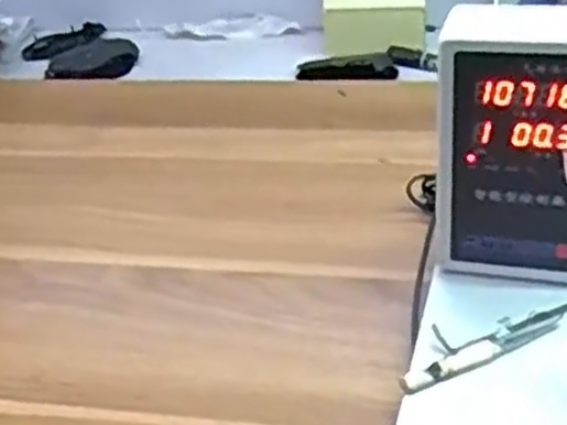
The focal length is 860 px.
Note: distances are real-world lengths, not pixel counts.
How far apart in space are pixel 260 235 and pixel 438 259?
0.545 ft

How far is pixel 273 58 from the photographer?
3.830ft

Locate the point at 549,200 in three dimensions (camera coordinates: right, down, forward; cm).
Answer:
(17.6, -0.8, 57.1)

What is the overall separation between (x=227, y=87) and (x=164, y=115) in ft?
0.26

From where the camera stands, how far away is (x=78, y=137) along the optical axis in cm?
85.2

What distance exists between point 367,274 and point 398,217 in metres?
0.10

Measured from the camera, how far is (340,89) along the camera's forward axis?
953 millimetres

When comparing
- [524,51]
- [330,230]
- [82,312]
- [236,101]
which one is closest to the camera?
[524,51]

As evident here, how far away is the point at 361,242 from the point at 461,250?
125mm

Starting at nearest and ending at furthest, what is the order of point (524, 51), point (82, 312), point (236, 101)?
point (524, 51) → point (82, 312) → point (236, 101)

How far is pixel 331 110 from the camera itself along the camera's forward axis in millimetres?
953

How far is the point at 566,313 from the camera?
56.8 cm

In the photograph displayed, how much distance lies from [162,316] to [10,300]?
0.12 meters

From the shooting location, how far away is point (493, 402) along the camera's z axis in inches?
19.94

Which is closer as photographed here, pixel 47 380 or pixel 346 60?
pixel 47 380

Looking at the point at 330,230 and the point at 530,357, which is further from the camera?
the point at 330,230

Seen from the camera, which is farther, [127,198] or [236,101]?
[236,101]

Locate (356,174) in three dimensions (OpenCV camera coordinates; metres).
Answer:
(0.067, -0.035, 0.791)

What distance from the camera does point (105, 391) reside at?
1.878 ft

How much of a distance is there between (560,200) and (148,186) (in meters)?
0.38

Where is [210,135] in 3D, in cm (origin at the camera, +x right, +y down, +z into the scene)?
(-7.3, -7.6, 86.0)

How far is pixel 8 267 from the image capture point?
0.69m

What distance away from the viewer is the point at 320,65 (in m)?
1.04
